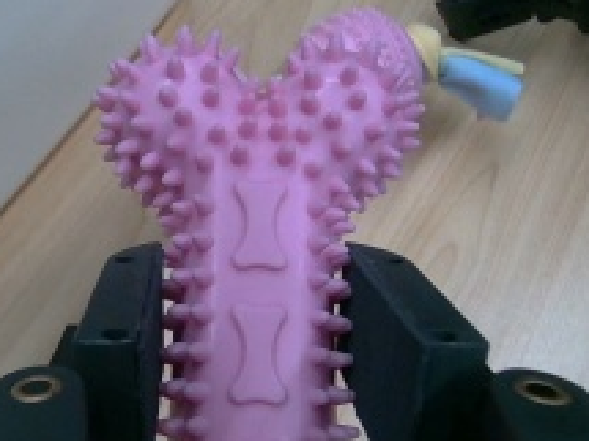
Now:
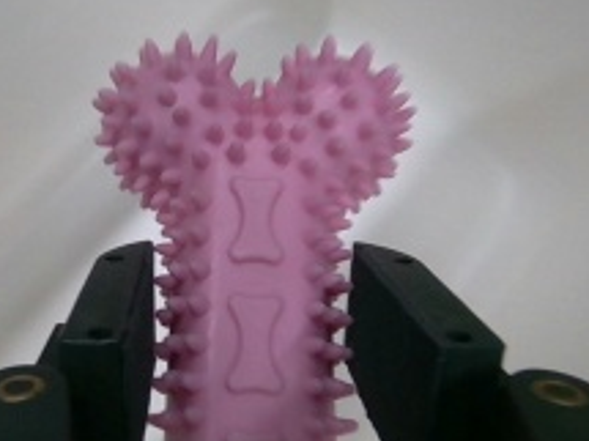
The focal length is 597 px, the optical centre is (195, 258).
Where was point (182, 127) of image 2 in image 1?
moved
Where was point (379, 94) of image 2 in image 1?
moved
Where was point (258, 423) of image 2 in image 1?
moved
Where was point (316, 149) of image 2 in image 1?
moved
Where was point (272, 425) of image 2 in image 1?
moved
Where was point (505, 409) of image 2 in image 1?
on the gripper
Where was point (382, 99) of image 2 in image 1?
moved
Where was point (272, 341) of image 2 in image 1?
moved
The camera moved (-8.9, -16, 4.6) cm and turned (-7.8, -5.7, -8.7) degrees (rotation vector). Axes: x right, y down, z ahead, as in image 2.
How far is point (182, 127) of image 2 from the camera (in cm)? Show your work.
In image 1: it moved, so can't triangulate
Estimated depth ≈ 8.9 cm
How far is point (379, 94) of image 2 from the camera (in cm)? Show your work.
In image 1: it moved, so can't triangulate
Estimated depth ≈ 9.0 cm
